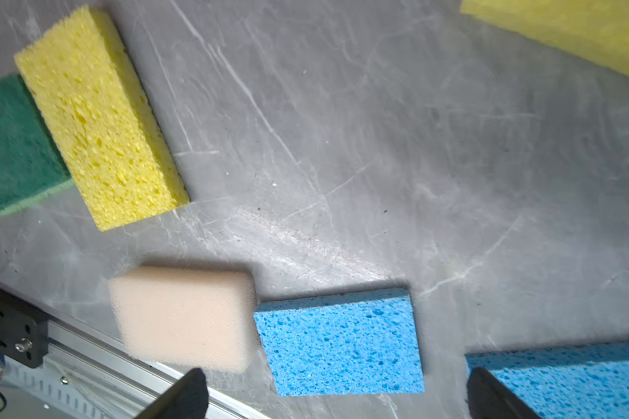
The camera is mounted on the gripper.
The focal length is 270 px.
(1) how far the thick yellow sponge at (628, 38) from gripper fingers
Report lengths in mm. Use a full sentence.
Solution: The separation between the fingertips and the thick yellow sponge at (628, 38) measures 202mm.
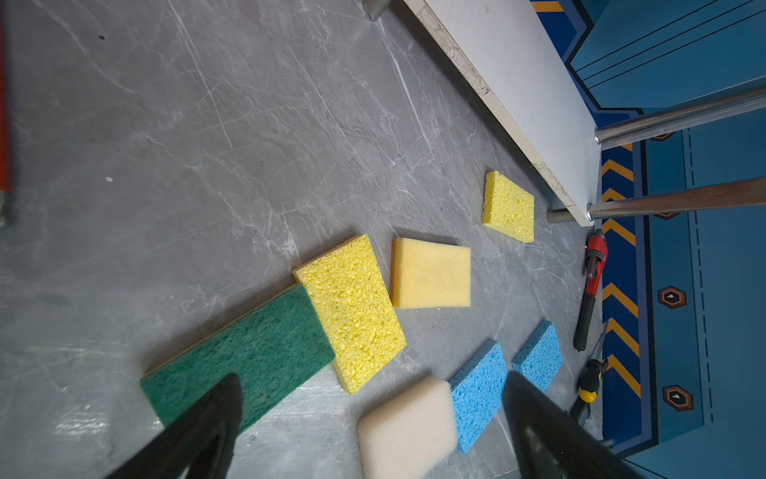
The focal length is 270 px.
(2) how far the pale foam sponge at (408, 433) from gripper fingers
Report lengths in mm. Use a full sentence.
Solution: The separation between the fingertips and the pale foam sponge at (408, 433) measures 217mm.
